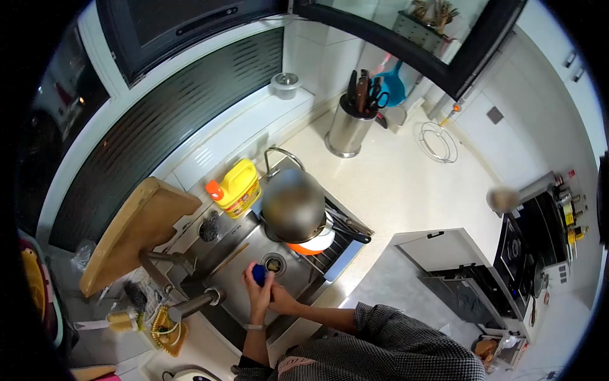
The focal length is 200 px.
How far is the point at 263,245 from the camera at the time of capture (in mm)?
814

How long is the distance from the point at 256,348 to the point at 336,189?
0.61 metres

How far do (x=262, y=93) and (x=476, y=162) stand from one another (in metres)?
1.22

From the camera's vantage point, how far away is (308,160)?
759 millimetres

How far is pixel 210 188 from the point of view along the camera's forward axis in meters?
0.41

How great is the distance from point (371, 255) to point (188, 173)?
2145mm

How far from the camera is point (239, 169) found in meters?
0.47

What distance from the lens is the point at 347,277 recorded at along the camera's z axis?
62.1cm

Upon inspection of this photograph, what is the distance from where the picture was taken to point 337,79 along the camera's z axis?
752 mm

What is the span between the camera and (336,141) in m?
0.77

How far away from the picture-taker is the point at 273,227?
0.66 meters

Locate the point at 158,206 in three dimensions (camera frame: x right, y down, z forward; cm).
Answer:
(-26.6, 1.0, 25.4)

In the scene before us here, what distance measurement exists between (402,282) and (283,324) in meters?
1.22

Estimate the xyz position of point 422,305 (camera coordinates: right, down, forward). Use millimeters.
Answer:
(979, 948, 1394)

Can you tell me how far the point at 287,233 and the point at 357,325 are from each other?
0.37 metres

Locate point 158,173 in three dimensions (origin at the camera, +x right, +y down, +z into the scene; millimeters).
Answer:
(-508, -87, 477)

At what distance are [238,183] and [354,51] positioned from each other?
2.377ft

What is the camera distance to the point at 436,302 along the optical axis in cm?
140.2
